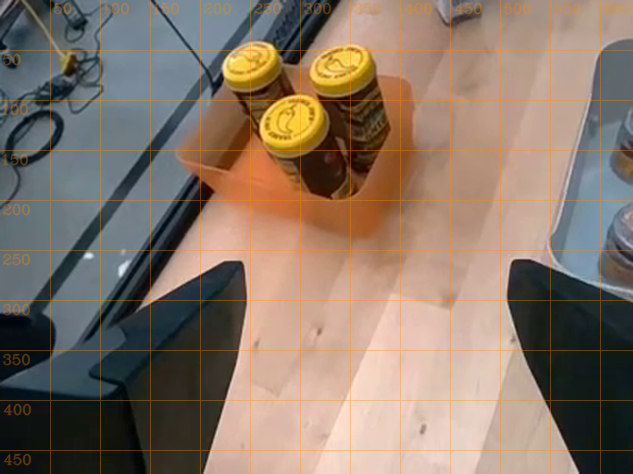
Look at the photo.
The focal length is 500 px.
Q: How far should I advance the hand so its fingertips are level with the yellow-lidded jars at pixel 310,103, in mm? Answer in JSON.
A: {"result_mm": 262}
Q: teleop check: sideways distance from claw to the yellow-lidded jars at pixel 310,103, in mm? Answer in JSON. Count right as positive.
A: {"right_mm": -22}
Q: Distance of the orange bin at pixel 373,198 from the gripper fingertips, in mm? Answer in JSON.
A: {"result_mm": 277}
